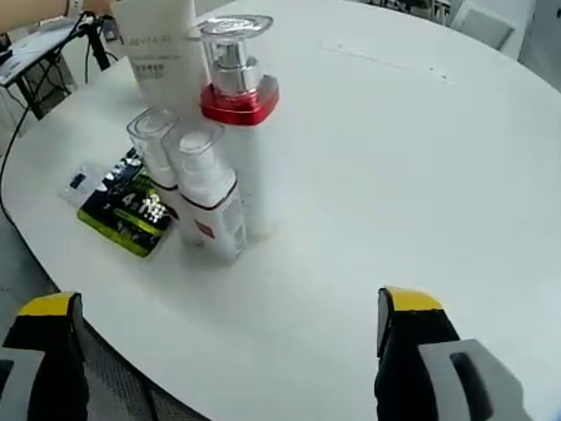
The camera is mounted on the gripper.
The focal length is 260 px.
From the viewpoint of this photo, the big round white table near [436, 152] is 28.7 cm away.
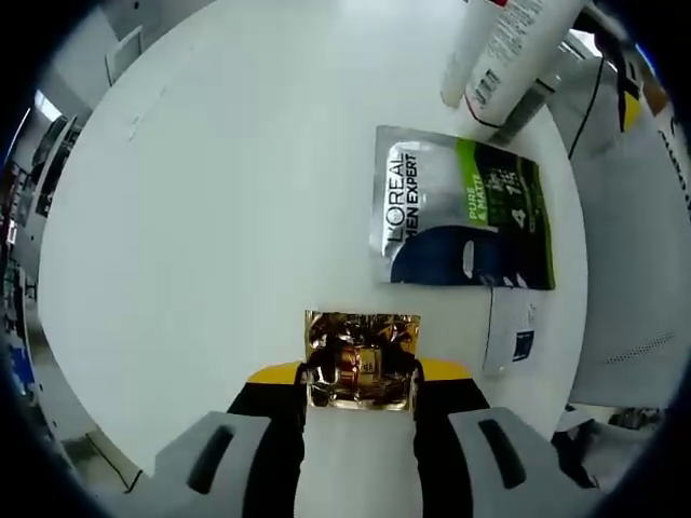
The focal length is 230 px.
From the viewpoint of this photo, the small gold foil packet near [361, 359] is 11.5 cm away.
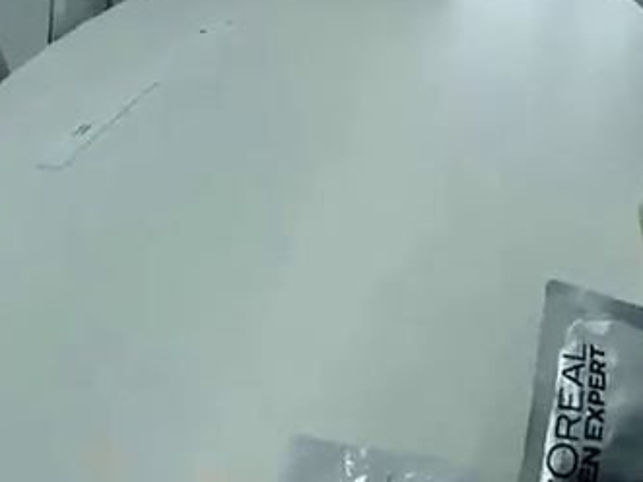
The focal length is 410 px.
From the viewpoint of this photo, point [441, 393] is 13.1 cm away.
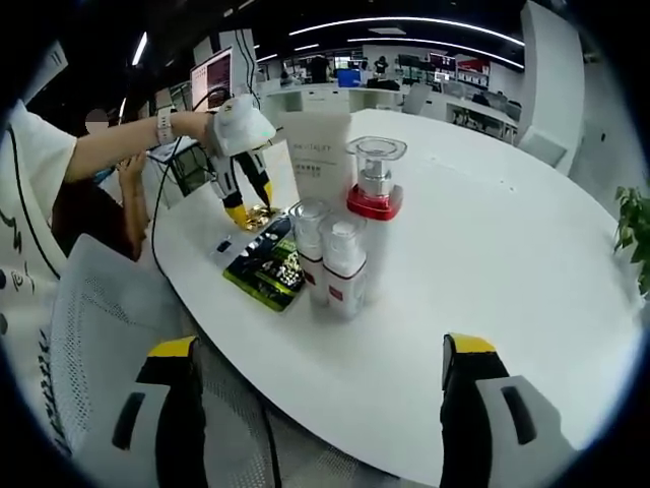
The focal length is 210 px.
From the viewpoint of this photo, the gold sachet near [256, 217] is 35.7 cm away.
